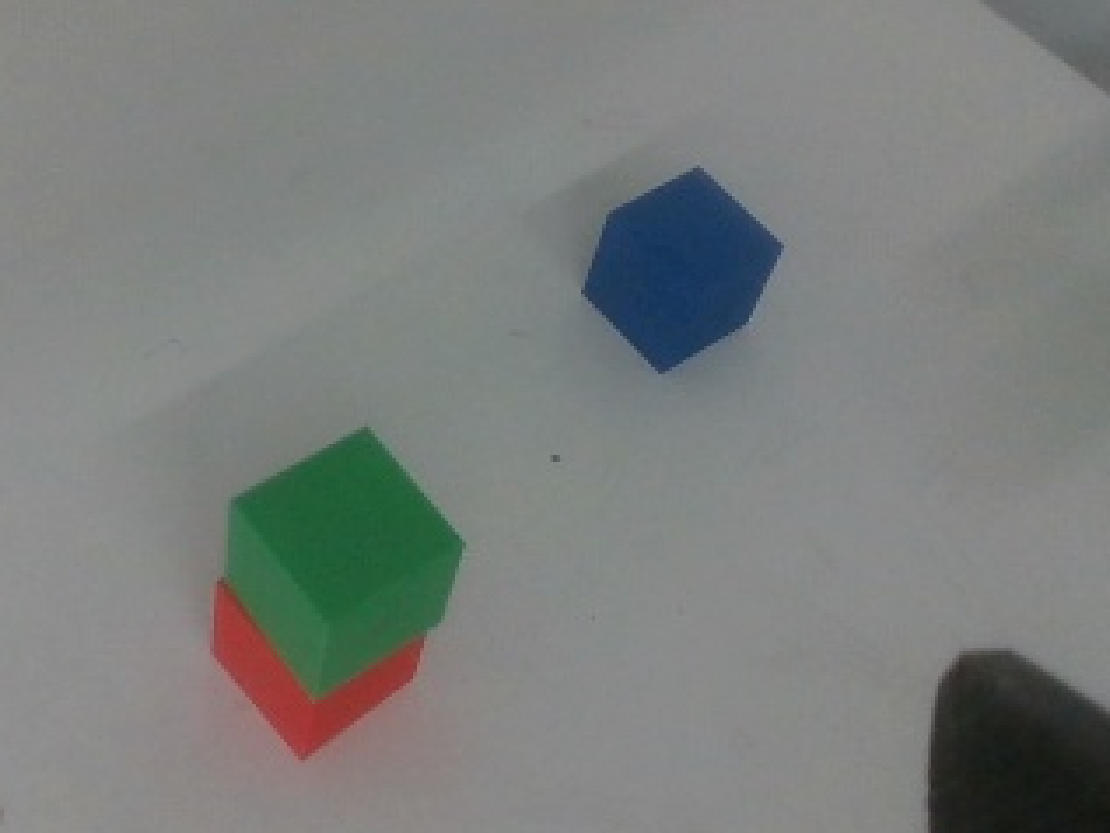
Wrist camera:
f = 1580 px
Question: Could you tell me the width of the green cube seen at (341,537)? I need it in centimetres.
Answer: Around 6.5 cm

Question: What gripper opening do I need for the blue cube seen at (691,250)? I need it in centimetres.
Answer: Around 7.1 cm

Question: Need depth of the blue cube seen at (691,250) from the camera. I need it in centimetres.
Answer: Around 62.4 cm

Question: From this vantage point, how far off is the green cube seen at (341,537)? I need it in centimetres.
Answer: Around 45.2 cm

